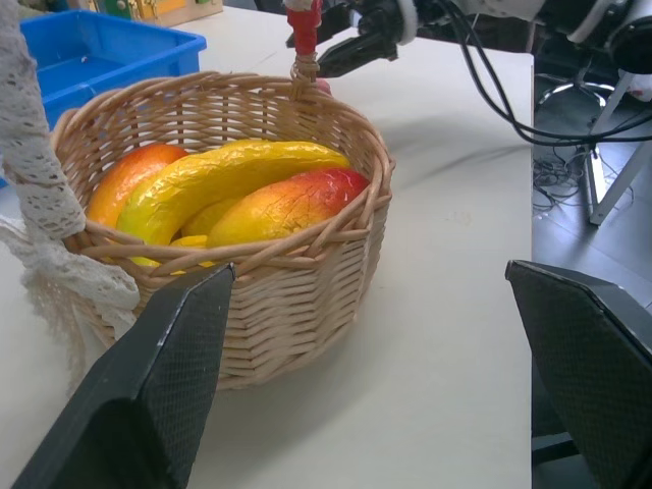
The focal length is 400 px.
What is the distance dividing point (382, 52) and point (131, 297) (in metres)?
0.314

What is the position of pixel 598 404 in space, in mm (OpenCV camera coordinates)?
(48, 28, 69)

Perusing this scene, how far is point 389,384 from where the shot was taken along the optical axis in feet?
0.758

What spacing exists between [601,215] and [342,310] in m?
1.455

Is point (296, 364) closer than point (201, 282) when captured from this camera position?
No

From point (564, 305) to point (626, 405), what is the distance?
2.0 centimetres

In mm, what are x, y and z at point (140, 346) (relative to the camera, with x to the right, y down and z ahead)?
(-29, 16, 63)

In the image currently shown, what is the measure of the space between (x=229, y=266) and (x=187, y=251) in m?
0.061

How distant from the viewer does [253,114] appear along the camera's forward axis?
0.304 m

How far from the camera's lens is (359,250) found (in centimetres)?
18.6

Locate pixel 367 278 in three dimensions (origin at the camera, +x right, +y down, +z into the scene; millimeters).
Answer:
(24, 19, 230)

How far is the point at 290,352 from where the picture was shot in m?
0.206

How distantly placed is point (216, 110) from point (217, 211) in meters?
0.098

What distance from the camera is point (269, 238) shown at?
0.600 feet

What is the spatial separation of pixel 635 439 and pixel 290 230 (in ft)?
0.477

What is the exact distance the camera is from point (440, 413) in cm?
22.1

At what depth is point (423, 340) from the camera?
0.827 feet

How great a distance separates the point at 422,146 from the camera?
1.377 feet

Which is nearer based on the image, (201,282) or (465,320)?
(201,282)

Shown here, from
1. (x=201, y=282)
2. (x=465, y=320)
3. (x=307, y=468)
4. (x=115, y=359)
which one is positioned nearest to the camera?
(x=115, y=359)

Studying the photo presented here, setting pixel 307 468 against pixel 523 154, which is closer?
pixel 307 468

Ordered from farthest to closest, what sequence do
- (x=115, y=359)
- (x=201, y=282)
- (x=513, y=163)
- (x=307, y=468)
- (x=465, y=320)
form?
(x=513, y=163)
(x=465, y=320)
(x=307, y=468)
(x=201, y=282)
(x=115, y=359)

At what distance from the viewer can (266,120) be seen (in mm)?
307
